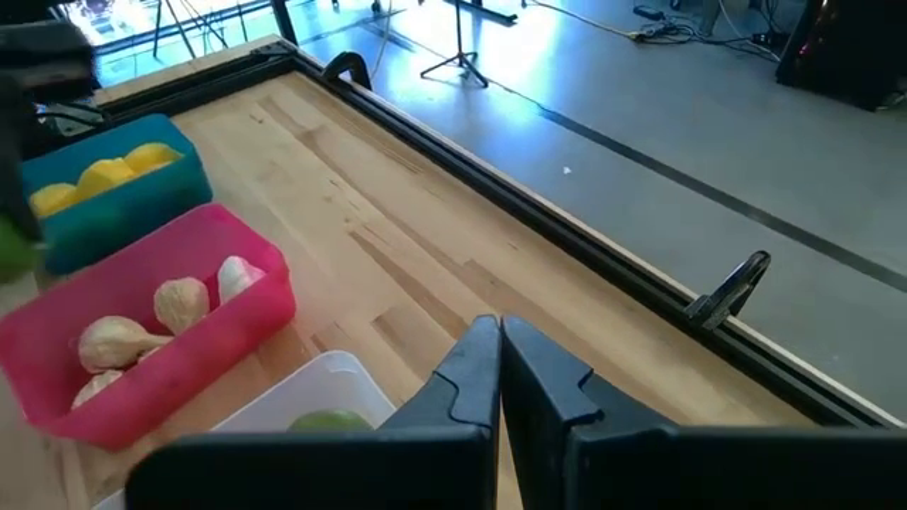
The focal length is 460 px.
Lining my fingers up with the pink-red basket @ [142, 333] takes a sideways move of 27.1 centimetres to the left.
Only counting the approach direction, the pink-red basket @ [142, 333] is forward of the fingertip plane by 22.7 centimetres.
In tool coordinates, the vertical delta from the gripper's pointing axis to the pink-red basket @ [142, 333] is 13.3 centimetres down.
